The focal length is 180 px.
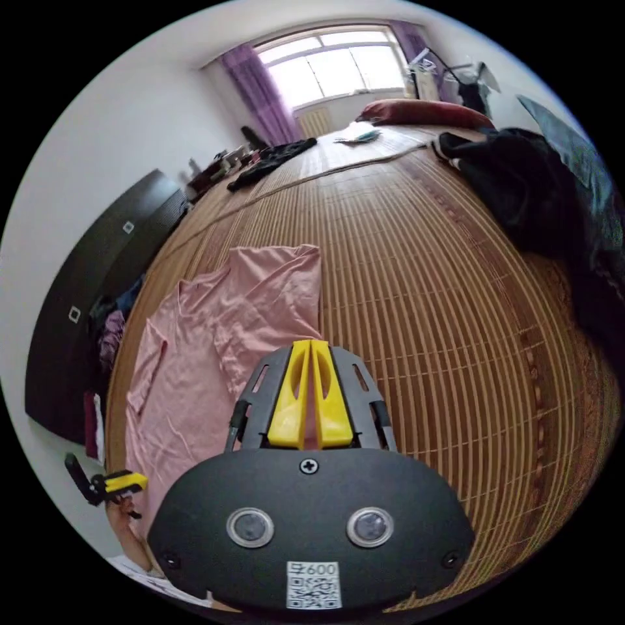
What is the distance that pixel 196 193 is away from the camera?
8.549 feet

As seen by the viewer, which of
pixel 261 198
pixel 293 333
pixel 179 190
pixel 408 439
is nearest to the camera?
pixel 408 439

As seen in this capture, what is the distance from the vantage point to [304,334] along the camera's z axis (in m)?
0.38

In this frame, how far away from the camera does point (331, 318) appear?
0.39m

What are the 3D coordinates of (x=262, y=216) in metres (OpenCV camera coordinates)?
(-0.211, -0.482, 0.743)

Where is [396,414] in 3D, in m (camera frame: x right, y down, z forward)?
(0.146, 0.153, 0.266)

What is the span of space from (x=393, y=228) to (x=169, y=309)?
0.95 meters

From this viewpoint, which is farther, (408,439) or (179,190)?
(179,190)

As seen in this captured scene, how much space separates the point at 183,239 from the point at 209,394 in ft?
4.58

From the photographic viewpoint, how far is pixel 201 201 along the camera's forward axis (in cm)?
201.1

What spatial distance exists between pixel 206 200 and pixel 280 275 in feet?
7.47

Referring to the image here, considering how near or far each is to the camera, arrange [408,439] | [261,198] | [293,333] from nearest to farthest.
1. [408,439]
2. [293,333]
3. [261,198]

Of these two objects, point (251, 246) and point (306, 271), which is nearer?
point (306, 271)

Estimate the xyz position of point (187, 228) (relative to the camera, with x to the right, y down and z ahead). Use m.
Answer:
(-1.145, -0.890, 1.381)

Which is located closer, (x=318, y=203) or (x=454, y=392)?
(x=454, y=392)

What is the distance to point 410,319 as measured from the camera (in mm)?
325

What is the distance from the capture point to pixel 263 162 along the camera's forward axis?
1.23 m

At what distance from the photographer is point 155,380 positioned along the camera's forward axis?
0.55 m

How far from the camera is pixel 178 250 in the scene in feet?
3.60

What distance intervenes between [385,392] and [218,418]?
378 millimetres

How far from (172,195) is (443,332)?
12.435 feet

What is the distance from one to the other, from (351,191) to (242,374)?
72.1cm

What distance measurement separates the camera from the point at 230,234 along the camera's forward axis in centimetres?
79.2
